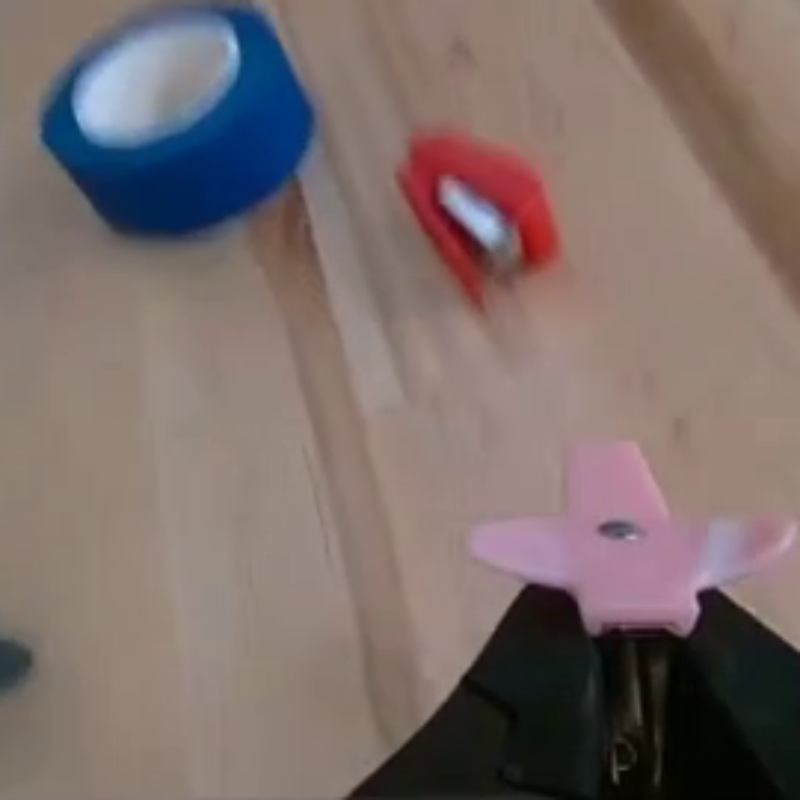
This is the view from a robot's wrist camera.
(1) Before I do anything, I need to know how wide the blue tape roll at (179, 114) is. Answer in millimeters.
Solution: I'd estimate 59 mm.
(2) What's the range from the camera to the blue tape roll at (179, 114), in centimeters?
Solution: The camera is 23.2 cm from the blue tape roll at (179, 114).
